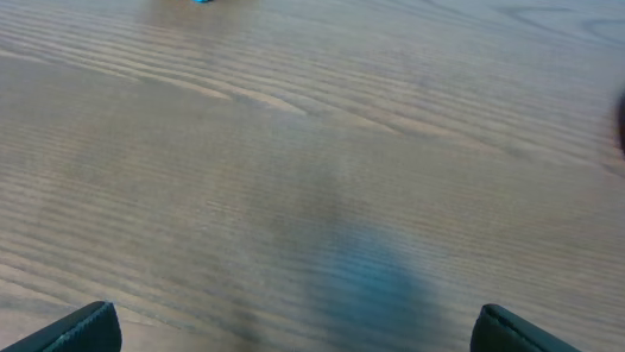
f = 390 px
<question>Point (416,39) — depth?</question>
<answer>About 400 mm</answer>
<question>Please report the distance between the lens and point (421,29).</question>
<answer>About 413 mm</answer>
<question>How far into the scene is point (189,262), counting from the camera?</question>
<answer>About 214 mm</answer>
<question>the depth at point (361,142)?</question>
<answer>About 295 mm</answer>
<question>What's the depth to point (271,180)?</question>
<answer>About 260 mm</answer>
